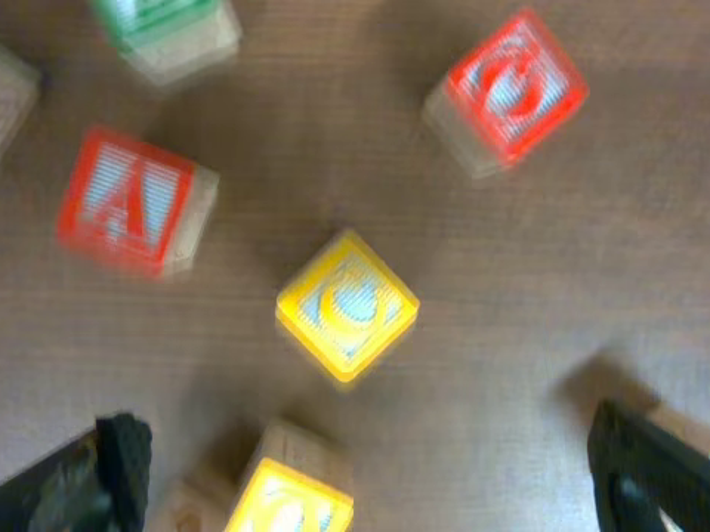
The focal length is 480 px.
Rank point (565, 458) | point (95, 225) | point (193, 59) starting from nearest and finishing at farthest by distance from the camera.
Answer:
point (95, 225) → point (193, 59) → point (565, 458)

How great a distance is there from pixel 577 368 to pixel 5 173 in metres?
0.208

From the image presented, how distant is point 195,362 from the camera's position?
0.164 m

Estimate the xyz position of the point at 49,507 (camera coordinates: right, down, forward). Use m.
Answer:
(-0.046, 0.037, 0.072)

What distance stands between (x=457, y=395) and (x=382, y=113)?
0.101 m

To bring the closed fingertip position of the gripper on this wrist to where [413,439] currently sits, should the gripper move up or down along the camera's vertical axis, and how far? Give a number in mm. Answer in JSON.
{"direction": "down", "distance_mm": 28}

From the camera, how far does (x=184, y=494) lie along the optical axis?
16.3 cm

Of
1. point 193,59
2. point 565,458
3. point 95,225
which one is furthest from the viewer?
point 565,458

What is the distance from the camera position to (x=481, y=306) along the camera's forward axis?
168 mm

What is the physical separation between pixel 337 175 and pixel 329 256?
0.040m

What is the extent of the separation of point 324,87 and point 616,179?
0.106 metres

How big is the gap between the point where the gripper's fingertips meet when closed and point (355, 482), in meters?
0.087

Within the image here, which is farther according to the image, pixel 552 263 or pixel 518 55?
pixel 552 263

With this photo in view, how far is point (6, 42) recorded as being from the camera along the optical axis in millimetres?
153

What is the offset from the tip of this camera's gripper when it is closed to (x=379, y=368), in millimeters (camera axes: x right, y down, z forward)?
(10, 2, 73)

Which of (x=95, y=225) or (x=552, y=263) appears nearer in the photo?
(x=95, y=225)

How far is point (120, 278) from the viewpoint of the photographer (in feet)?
0.528

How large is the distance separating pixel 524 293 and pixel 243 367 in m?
0.101

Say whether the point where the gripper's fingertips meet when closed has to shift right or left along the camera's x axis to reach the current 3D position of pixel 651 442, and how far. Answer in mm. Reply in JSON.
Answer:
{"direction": "right", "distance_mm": 51}

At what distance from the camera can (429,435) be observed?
17.1 cm

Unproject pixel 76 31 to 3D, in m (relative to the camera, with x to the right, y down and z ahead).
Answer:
(-0.090, -0.076, 0.154)

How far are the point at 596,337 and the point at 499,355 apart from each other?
3.6 cm

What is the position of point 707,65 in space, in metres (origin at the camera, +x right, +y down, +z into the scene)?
(0.125, -0.071, 0.168)

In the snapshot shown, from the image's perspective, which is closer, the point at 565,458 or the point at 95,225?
the point at 95,225

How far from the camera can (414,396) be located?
17.0cm

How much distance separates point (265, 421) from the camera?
0.167m

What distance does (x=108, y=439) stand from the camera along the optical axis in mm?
88
